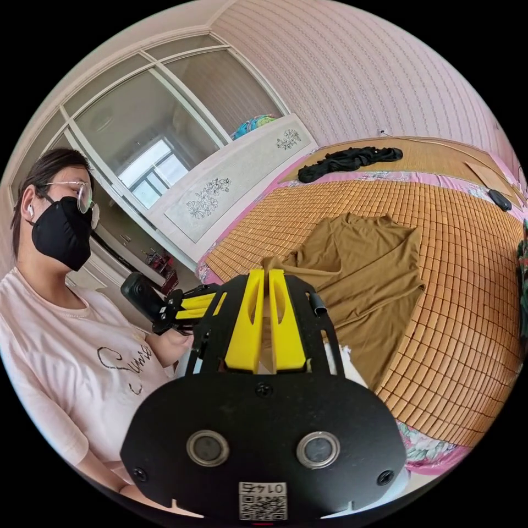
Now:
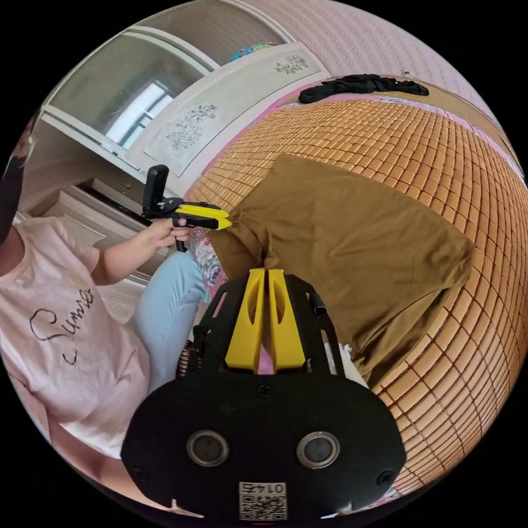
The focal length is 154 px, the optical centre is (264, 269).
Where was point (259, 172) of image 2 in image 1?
[283, 252]
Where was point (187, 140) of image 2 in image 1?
[204, 210]
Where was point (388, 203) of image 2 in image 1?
[381, 275]
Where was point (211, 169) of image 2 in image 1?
[227, 239]
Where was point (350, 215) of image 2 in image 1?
[361, 287]
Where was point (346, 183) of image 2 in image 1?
[354, 264]
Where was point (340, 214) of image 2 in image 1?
[354, 286]
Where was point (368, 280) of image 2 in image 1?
[377, 322]
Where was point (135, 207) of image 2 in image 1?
[136, 262]
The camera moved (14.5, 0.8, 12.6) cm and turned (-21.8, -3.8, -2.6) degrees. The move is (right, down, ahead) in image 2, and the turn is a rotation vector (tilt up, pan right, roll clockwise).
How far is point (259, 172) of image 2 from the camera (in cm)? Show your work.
Match in image 1: (283, 252)
Lens distortion: too large to triangulate
Estimated depth ~ 42.2 cm
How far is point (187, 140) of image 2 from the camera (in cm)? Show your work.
Match in image 1: (204, 210)
Lens distortion: too large to triangulate
Estimated depth ~ 72.9 cm
